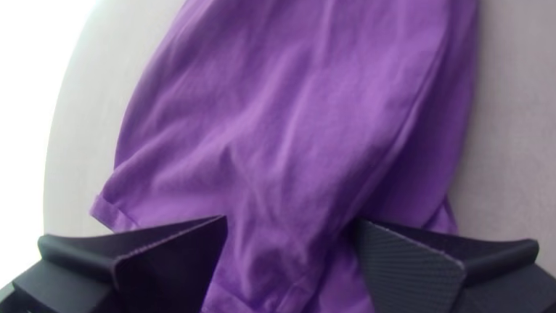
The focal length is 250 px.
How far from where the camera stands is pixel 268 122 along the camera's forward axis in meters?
0.112

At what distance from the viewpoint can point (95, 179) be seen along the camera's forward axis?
7.30 inches

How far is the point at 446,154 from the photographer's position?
0.315 feet

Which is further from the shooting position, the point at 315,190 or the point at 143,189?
the point at 143,189

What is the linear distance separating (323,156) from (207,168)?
0.190 feet

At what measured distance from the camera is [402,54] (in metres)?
0.095

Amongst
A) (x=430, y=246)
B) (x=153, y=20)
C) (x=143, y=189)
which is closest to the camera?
(x=430, y=246)

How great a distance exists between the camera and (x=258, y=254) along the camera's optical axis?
112mm

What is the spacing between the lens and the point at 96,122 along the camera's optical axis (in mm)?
187

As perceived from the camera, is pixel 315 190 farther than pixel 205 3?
No

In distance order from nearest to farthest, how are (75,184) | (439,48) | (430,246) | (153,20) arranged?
(430,246), (439,48), (153,20), (75,184)

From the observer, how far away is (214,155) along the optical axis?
11.8 centimetres

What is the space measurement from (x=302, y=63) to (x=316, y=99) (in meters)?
0.022

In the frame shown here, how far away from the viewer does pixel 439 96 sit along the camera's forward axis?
3.67 inches

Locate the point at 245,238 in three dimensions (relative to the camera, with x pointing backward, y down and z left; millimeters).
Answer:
(-117, 40, 16)

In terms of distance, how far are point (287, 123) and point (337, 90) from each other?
27 mm

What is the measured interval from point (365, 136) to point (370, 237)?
3.9 centimetres

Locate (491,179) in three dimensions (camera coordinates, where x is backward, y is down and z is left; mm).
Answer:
(-104, 13, -121)

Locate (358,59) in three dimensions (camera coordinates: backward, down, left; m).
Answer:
(-0.106, -0.045, -0.037)

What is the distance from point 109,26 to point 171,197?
0.665 feet

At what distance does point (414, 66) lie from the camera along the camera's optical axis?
9.1 centimetres

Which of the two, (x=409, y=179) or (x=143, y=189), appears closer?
(x=409, y=179)

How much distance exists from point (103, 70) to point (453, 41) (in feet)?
0.899
